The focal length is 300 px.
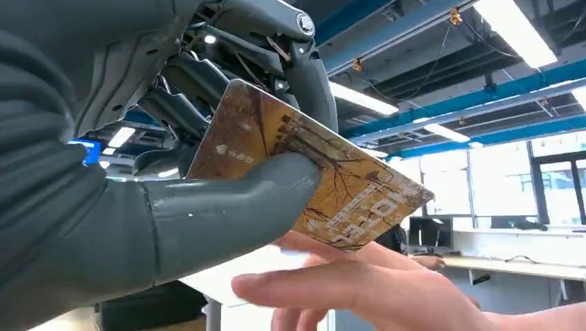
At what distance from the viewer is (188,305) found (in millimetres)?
699

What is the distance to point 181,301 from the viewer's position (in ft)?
2.272

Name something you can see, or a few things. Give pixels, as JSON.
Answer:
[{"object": "brown tree-printed card", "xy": [349, 186]}]

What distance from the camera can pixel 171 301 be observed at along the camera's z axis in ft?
2.225
